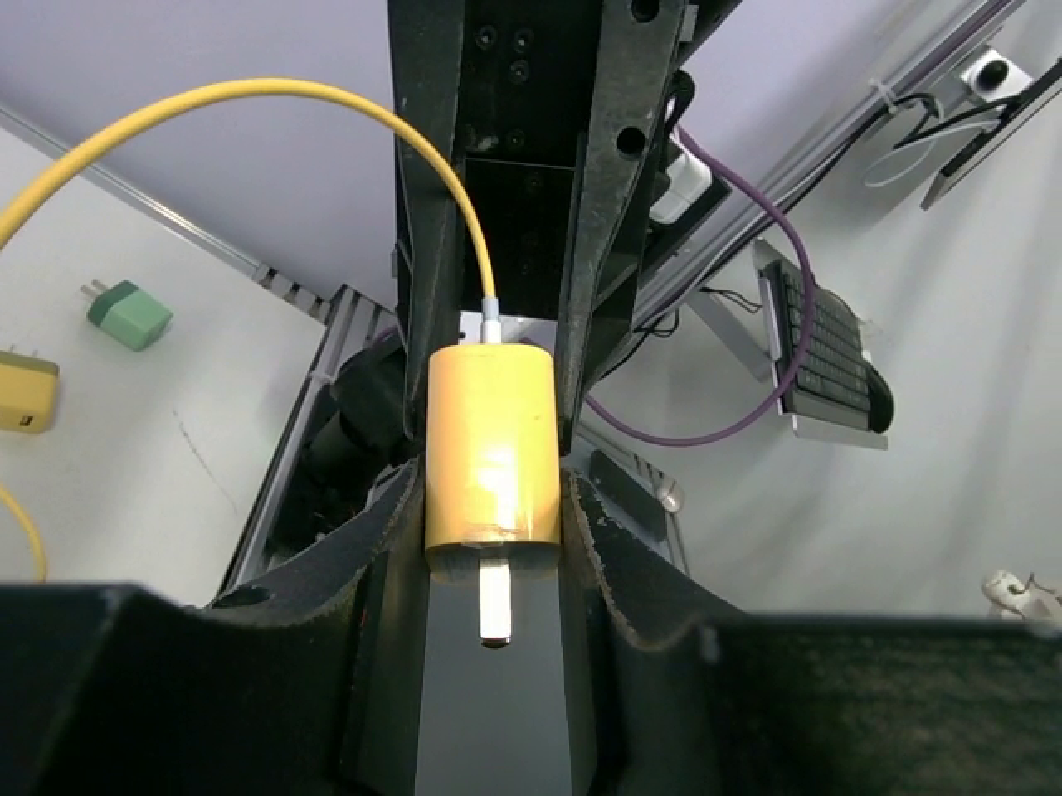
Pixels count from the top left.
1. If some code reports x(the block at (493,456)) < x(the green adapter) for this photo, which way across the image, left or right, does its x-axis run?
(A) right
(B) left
B
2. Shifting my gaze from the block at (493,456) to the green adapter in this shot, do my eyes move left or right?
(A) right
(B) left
B
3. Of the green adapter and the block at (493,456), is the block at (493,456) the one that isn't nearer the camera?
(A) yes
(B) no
B
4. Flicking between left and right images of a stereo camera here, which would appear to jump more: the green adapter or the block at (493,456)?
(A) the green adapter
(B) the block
B
